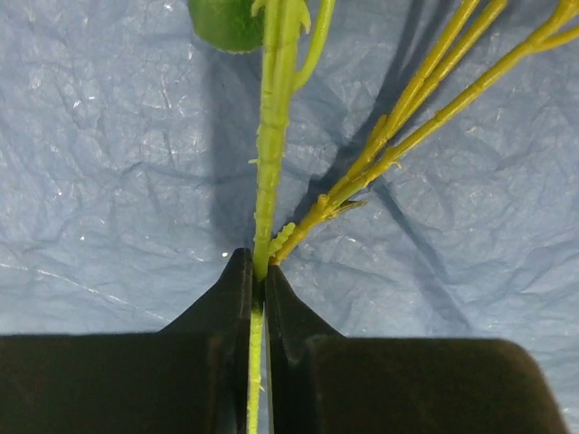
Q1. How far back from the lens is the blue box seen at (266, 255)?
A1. Can't see any blue box

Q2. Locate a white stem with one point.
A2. Not in view

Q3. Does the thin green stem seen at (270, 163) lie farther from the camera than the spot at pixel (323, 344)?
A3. Yes

